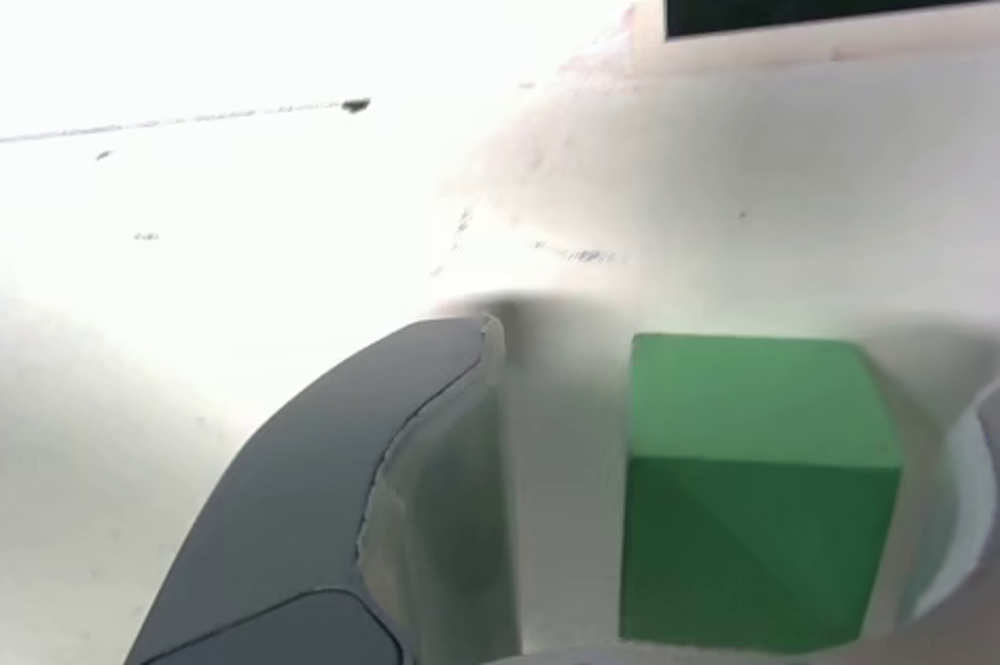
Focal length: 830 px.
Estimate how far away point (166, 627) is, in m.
0.074
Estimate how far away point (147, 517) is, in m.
0.203
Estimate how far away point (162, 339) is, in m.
0.174
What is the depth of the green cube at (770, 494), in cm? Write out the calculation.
Real size ≈ 3.7 cm
Edges: (625, 487), (894, 501)
Size in the image = √((894 − 625)² + (501 − 487)²) = 269 px
Distance from the camera = focal length × real size ÷ size in the image = 830 × 3.7 ÷ 269 = 11.4 cm
